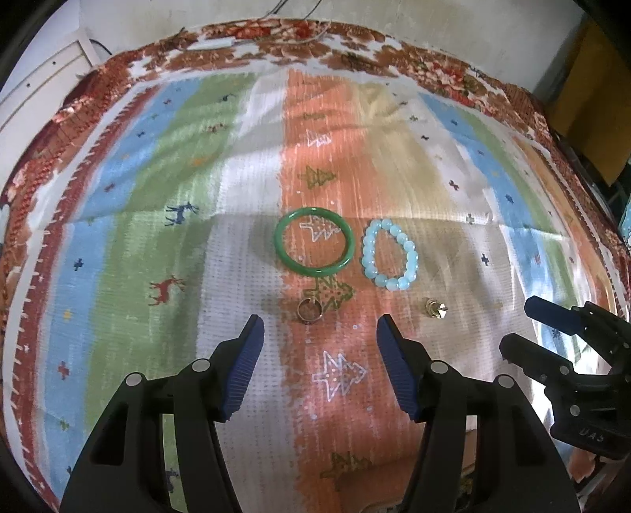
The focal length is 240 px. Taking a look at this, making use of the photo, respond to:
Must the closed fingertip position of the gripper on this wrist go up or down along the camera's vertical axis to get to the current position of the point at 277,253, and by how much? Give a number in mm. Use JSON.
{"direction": "up", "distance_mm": 41}

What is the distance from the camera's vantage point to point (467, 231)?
0.837 ft

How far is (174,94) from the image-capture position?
331 millimetres

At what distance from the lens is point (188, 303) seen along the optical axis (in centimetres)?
17.4

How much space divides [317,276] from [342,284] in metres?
0.02

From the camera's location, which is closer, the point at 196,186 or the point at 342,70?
the point at 196,186

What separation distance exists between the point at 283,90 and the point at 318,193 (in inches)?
10.07

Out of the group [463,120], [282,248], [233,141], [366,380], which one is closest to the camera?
[366,380]

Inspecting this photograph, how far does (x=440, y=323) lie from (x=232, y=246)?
0.662 feet

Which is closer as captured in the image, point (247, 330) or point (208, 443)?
point (208, 443)

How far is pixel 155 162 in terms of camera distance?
0.24m

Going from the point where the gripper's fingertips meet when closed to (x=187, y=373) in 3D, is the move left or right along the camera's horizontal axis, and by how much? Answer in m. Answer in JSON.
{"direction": "left", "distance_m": 0.046}

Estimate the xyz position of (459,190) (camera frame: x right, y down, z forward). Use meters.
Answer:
(0.195, -0.099, 0.288)

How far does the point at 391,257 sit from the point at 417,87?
54.4cm

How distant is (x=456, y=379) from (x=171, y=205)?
10.54 inches

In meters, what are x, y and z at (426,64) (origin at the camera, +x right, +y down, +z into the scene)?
(0.349, -0.647, 0.544)

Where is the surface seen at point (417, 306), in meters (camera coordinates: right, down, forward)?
(0.088, 0.041, 0.205)

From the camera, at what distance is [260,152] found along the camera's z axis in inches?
10.44

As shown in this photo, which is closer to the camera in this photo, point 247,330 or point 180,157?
point 247,330

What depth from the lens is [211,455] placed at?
0.04 metres

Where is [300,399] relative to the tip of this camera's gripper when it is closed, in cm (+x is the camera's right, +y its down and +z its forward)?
(-1.4, 6.6, 2.4)

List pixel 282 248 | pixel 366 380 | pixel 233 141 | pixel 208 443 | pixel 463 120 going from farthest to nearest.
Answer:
pixel 463 120 → pixel 233 141 → pixel 282 248 → pixel 366 380 → pixel 208 443

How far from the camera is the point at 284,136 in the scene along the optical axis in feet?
0.94

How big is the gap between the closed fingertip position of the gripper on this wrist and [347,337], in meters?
0.06

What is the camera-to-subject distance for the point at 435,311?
0.20 m

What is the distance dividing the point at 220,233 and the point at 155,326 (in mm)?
103

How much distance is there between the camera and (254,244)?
21.1 cm
